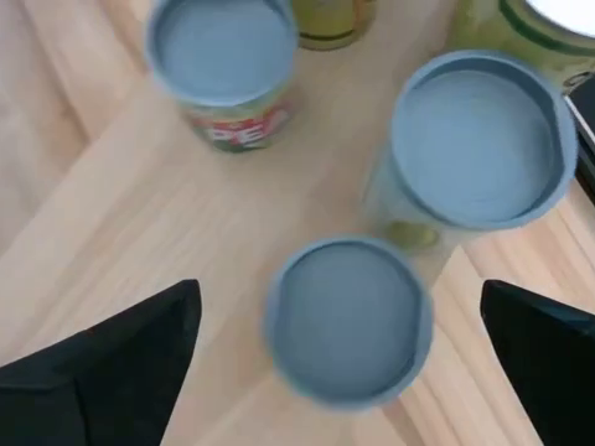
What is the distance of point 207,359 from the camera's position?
20.2 cm

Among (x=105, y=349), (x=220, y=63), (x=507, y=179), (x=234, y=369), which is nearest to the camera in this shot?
(x=105, y=349)

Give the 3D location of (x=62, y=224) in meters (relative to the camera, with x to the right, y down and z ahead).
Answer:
(-0.124, 0.001, 0.214)

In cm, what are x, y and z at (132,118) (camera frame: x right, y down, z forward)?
(-9.2, -5.8, 22.5)

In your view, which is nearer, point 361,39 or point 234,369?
point 234,369

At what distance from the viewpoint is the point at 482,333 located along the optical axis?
1.139 feet

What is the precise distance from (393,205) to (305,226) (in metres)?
0.069

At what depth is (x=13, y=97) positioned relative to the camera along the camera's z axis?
1.265 ft

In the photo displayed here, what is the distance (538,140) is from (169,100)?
0.185 meters

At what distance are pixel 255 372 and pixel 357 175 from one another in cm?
11.6

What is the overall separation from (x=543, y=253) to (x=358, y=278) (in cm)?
28.5

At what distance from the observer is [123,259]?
211 millimetres

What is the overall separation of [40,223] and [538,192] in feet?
0.764

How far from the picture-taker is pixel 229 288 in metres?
0.209

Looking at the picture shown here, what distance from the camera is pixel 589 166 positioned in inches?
14.07

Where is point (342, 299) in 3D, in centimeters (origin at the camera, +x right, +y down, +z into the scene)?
(1.8, 3.0, 15.7)

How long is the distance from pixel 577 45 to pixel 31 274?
0.849 feet

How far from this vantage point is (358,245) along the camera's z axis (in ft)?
0.521

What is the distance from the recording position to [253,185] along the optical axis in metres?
0.219

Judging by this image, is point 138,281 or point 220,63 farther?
point 138,281

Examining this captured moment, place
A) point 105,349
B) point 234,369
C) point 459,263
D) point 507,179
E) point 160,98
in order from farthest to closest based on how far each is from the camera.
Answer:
1. point 459,263
2. point 160,98
3. point 234,369
4. point 507,179
5. point 105,349

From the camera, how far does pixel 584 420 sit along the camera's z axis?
7.3 centimetres

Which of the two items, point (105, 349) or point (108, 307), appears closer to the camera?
point (105, 349)
